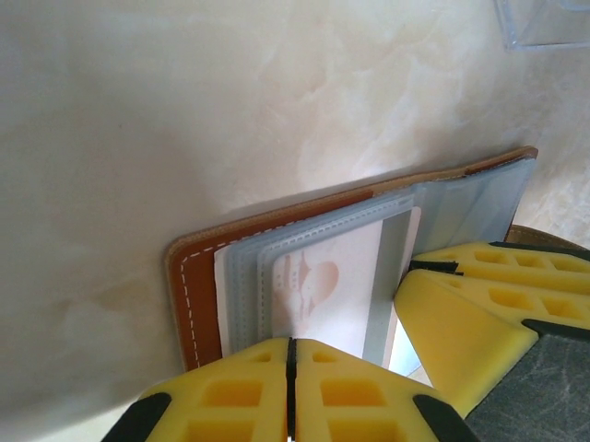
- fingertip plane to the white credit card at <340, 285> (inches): 0.6
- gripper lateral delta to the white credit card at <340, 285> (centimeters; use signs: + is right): +1.4
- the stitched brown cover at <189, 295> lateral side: left
